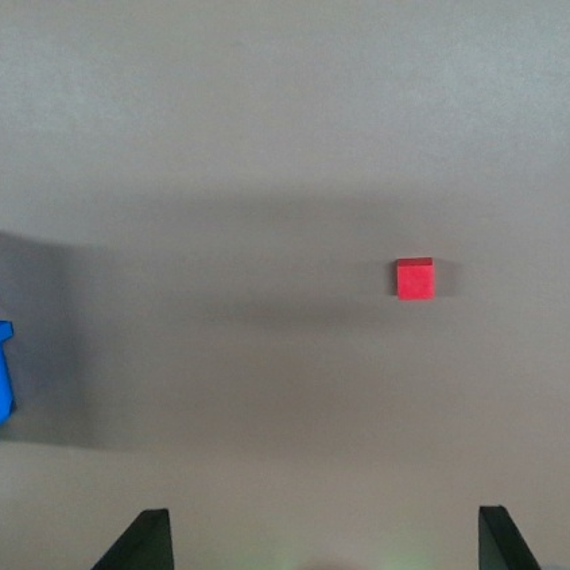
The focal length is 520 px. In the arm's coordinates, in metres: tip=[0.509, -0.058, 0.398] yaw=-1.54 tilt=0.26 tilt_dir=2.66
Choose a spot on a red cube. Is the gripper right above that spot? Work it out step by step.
Red cube: at (415, 272)
Going straight down, the gripper lands at: (395, 253)
Offset right in the picture ≈ 0.022 m
Offset up in the picture ≈ -0.012 m
Picture right, in the arm's axes = (cos(yaw), sin(yaw)) = (cos(-1.54), sin(-1.54)) = (0.031, -1.000)
Picture up, in the arm's axes = (-sin(yaw), cos(yaw)) = (1.000, 0.031)
Move = offset right × picture right + offset up × picture up = 0.022 × (0.031, -1.000) + (-0.012) × (1.000, 0.031) = (-0.011, -0.022) m
Goal = tip + move = (0.509, -0.058) + (-0.011, -0.022) = (0.498, -0.080) m
Length of the move = √((-0.011)² + (-0.022)²) = 0.025 m
Lined up (within 0.02 m)? 0.025 ≥ 0.02, so no
